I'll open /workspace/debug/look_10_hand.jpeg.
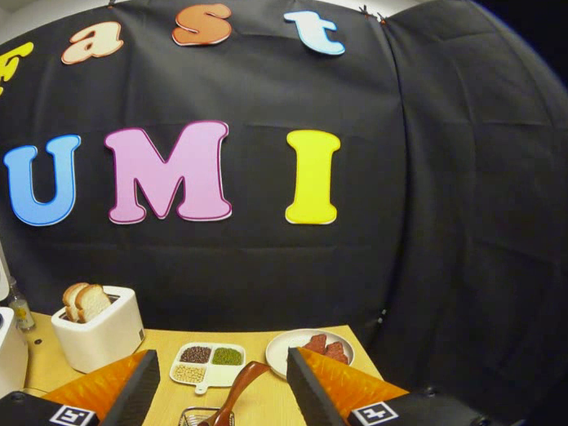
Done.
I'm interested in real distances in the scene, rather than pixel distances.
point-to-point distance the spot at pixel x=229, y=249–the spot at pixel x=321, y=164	38.3 cm
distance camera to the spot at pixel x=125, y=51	59.1 cm
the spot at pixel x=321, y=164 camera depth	75.8 cm
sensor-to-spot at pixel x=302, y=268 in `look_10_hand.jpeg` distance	77.3 cm
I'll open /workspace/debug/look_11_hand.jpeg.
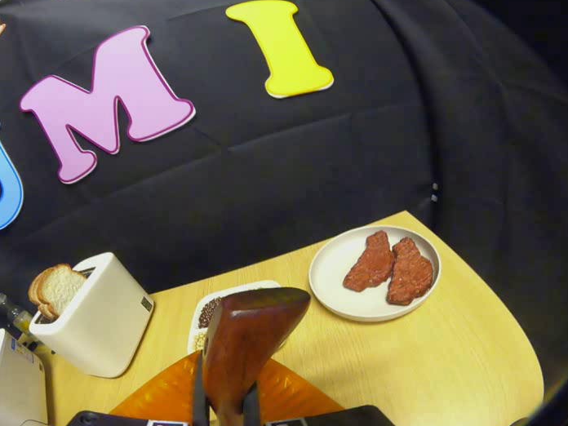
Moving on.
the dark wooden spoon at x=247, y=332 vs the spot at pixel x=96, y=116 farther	the spot at pixel x=96, y=116
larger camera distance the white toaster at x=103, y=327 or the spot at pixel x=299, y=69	the spot at pixel x=299, y=69
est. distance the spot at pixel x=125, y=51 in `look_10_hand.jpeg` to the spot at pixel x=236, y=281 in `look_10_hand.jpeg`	93.4 cm
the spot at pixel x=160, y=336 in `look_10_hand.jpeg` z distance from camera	55.8 cm
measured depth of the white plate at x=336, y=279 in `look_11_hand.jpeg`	39.2 cm
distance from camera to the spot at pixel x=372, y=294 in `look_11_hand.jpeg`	34.3 cm
